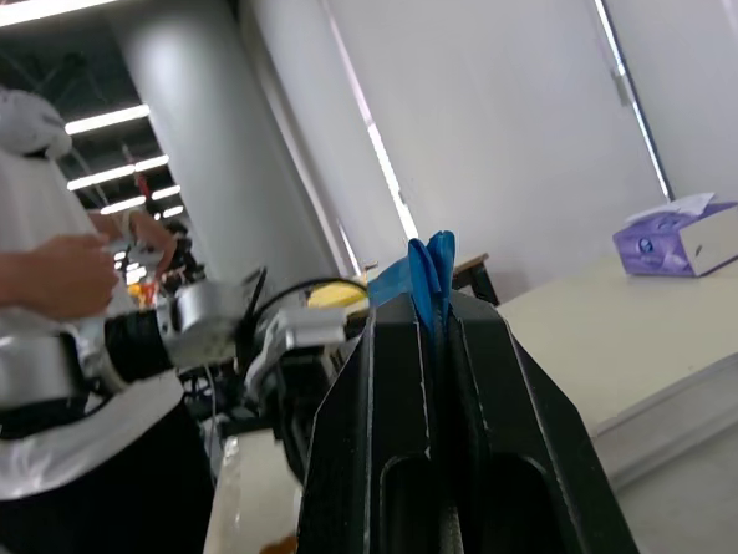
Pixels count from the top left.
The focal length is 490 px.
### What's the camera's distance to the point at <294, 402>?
11.6 in

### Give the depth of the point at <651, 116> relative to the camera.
34.8 in

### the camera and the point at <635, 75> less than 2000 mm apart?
yes

